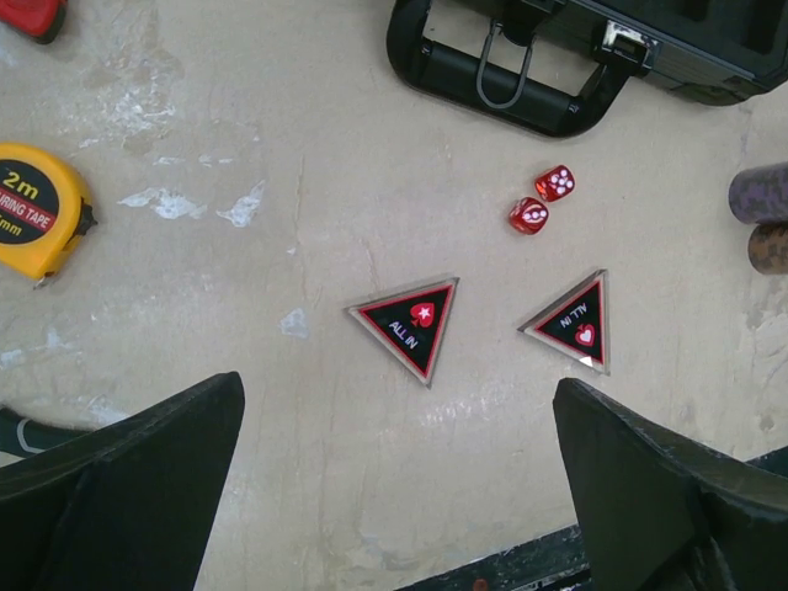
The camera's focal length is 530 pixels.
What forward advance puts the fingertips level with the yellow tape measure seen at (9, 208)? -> 11.7 centimeters
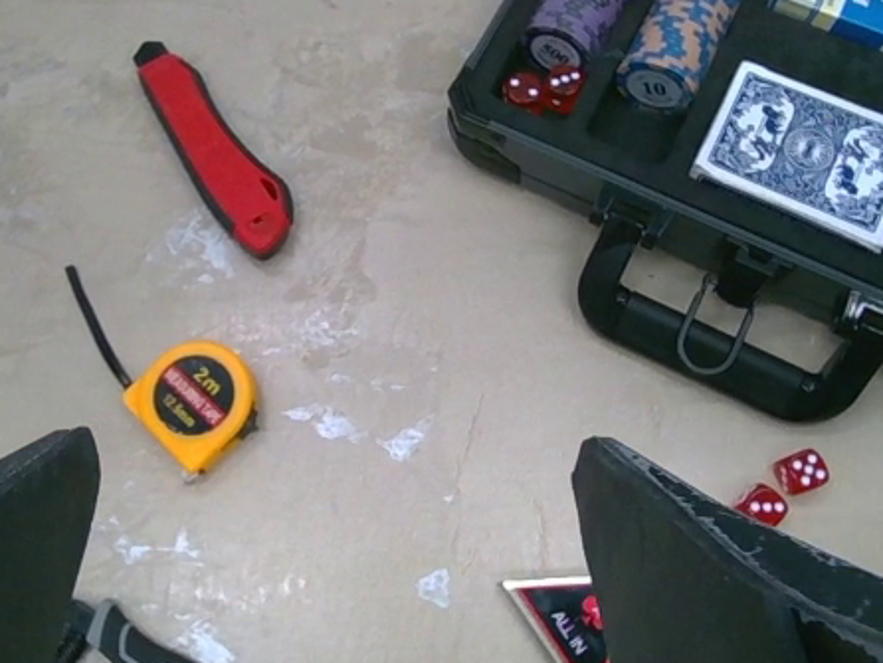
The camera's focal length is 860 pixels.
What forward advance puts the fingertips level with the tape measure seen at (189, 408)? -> 16.1 centimeters
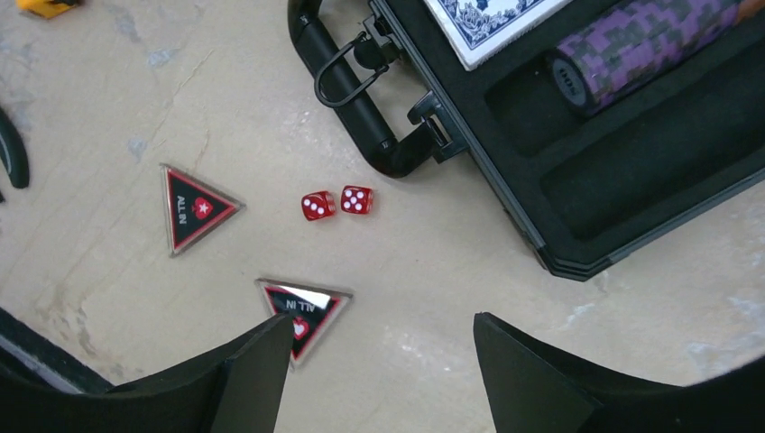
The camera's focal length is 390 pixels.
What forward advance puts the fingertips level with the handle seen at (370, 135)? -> 13.1 centimeters
